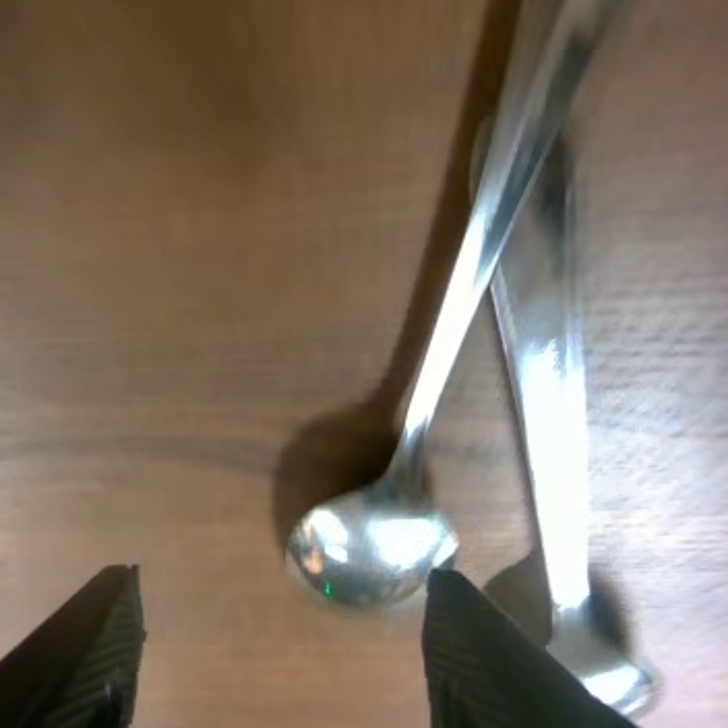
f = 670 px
> Please say distance from gripper finger tip until the spoon bowl near (x=369, y=557).
0.098 metres
